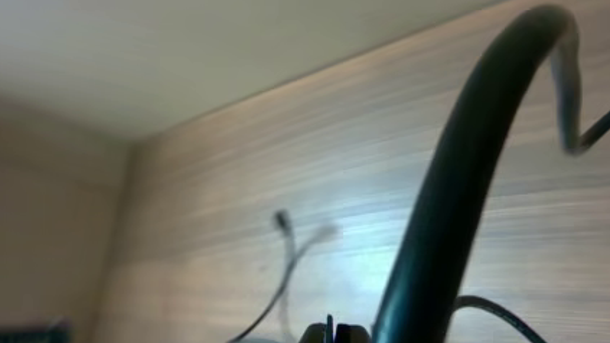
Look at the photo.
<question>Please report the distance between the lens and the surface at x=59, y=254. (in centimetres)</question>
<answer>96.0 cm.</answer>
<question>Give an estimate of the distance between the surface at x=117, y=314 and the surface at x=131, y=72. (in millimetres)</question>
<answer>469 mm.</answer>
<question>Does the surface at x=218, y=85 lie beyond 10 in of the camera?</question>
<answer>Yes.</answer>
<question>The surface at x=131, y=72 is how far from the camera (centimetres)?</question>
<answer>78.3 cm.</answer>
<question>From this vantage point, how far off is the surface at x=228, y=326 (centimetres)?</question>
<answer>69.1 cm.</answer>
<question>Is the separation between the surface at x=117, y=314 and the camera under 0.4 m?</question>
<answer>No.</answer>
